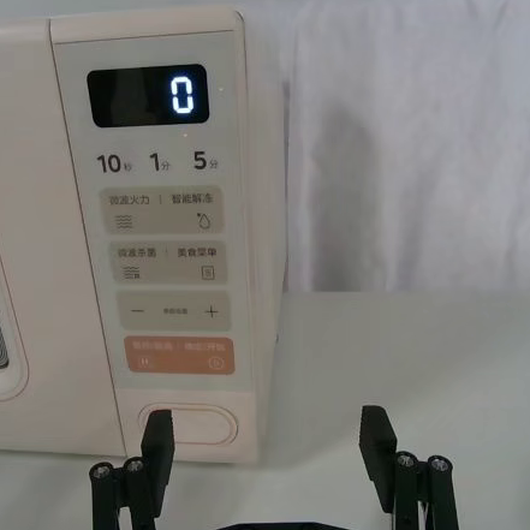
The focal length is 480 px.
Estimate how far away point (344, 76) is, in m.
0.512
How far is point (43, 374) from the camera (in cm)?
26.9
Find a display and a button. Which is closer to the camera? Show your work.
Display: at (161, 94), depth ≈ 20.3 cm
Button: at (198, 424), depth ≈ 27.0 cm
Comparison: 20.3 < 27.0
Closer: display
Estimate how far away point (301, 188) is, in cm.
56.5
